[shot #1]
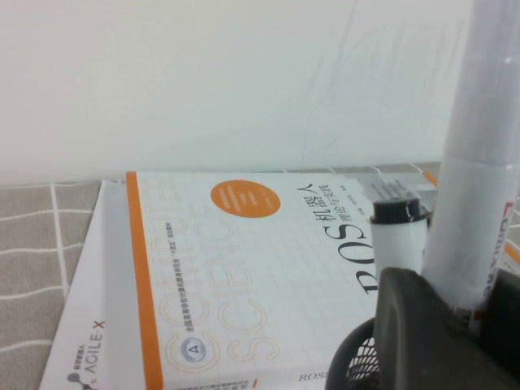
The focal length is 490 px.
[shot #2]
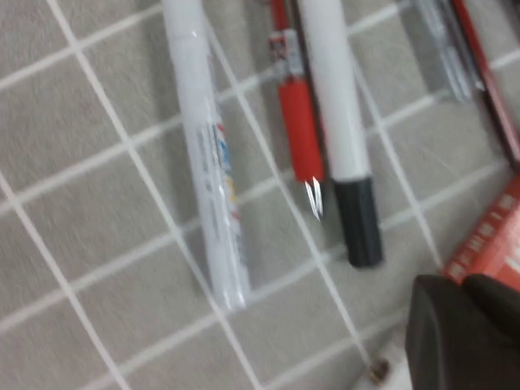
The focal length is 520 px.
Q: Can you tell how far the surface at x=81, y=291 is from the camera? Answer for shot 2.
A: 20.7 cm
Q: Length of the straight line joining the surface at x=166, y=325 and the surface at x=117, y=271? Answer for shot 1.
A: 6.4 cm
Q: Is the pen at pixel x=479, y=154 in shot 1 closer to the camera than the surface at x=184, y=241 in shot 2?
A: yep
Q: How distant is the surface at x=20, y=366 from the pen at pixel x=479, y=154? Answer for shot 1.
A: 23.2 cm
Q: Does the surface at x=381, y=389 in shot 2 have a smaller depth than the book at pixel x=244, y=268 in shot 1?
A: yep
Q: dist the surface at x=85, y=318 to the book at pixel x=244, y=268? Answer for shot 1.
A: 9.4 cm
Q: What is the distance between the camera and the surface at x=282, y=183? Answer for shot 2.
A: 21.5 cm
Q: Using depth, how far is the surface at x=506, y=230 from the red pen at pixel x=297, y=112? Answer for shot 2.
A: 9.5 cm
